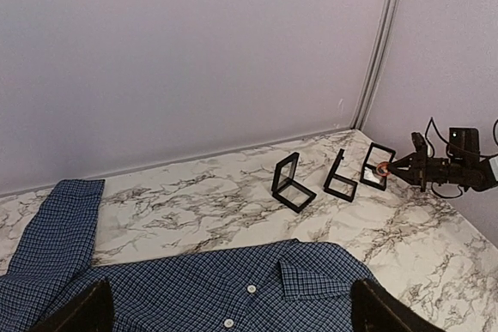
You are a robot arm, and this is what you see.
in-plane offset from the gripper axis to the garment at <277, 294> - 2.8 in right, then 10.7 in down
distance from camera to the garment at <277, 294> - 15.4 in
